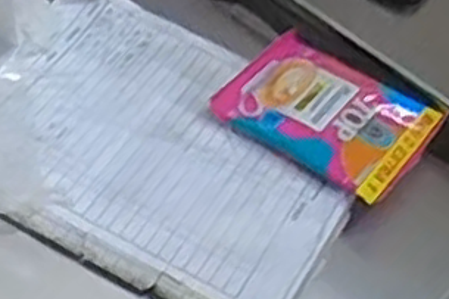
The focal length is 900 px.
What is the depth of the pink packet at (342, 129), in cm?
49.6
